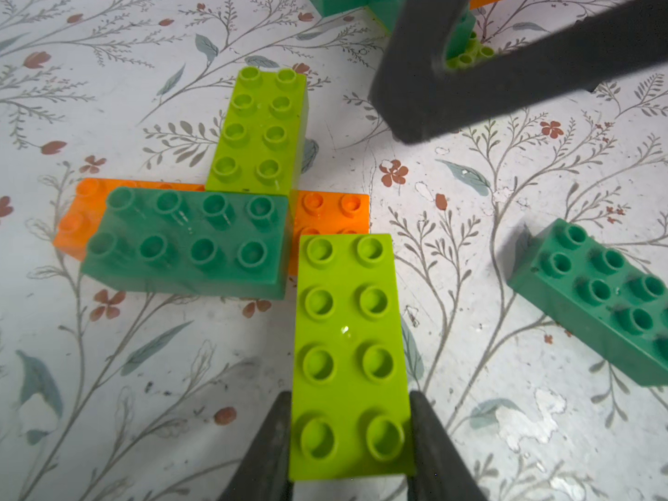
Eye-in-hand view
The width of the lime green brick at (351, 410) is 0.030 m.
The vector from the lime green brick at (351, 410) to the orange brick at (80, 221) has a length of 0.121 m.
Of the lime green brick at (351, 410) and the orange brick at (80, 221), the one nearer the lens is the lime green brick.
